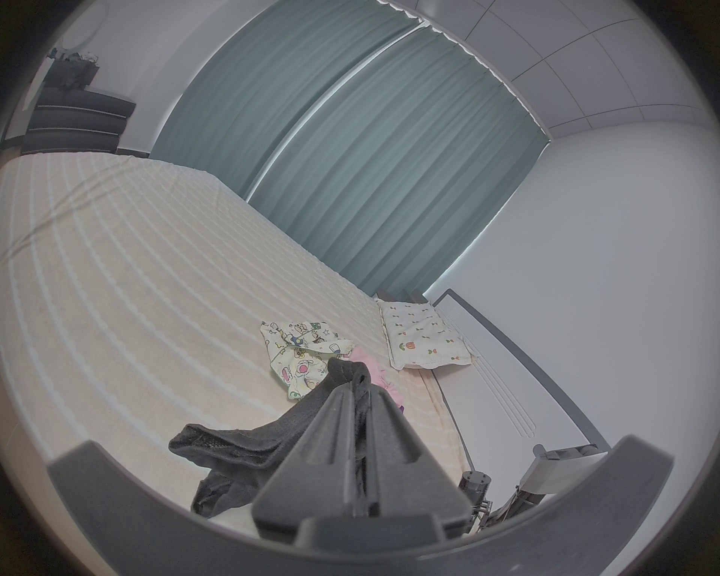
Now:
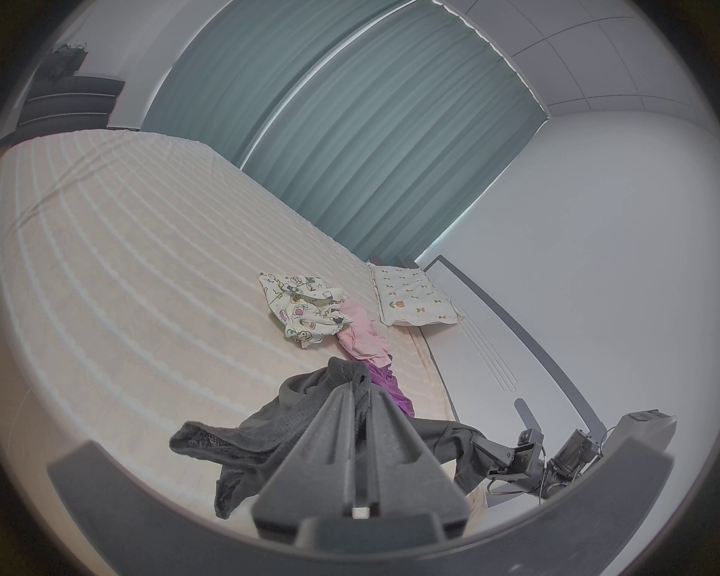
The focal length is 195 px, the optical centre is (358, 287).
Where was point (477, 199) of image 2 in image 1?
[484, 229]
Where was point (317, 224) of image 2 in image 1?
[324, 258]
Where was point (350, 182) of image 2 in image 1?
[356, 215]
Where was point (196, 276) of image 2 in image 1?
[191, 329]
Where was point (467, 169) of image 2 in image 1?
[473, 199]
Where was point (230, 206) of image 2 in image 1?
[233, 243]
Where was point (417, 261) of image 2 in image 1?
[426, 295]
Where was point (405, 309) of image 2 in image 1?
[416, 351]
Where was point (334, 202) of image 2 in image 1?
[341, 236]
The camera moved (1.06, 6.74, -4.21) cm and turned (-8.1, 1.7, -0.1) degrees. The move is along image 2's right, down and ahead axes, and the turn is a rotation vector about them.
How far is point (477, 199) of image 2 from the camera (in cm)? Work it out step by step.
Match in image 1: (484, 229)
Lens distortion: too large to triangulate
Estimated depth ≈ 154.7 cm
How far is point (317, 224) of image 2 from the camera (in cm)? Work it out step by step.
Match in image 1: (324, 258)
Lens distortion: small
With the camera's turn undone = (324, 258) rotated by (8.1, -1.7, 0.1) degrees = (317, 229)
Parallax in y = 229 − 224 = 5 px, too small to triangulate
Estimated depth ≈ 166.3 cm
